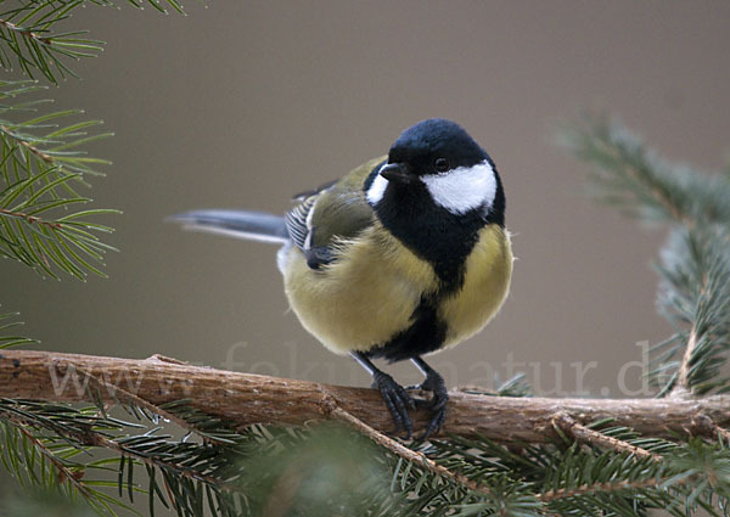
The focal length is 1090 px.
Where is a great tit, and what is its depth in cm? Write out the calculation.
Position in the image: (393, 257)
Opposite edges: (293, 308), (503, 198)
Size in pixels = sqrt((503 - 293)^2 + (308 - 198)^2) = 237 px
True size ≈ 6.4 cm
Depth = focal length * true size / size in pixels = 1090 * 6.4 / 237 = 29.4 cm
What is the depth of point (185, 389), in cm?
23.6
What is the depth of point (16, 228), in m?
0.22
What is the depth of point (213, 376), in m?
0.24
